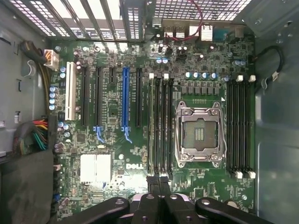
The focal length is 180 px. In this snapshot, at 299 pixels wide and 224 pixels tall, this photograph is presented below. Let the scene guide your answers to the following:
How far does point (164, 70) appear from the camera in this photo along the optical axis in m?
0.29

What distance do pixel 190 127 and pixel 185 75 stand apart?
0.08 meters

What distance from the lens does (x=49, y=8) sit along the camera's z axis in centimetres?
20.3

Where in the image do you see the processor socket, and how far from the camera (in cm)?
(199, 136), 28.6 cm

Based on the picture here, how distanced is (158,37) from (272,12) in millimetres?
150

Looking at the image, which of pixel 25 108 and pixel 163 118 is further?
pixel 163 118

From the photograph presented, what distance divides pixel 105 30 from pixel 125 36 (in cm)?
3.1

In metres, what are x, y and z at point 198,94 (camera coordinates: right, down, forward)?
(0.078, -0.030, 0.291)

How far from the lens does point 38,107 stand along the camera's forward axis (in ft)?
0.85

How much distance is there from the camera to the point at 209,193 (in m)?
0.29

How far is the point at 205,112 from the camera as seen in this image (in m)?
0.29

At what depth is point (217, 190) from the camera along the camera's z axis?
0.29 m

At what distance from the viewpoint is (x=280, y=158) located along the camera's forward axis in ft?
0.80

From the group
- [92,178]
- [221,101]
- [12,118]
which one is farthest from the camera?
[221,101]

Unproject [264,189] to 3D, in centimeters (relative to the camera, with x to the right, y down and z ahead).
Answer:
(17.2, 11.3, 27.1)

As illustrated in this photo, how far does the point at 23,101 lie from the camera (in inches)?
9.00

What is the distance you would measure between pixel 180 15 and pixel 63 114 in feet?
0.72

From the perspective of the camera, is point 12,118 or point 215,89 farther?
point 215,89
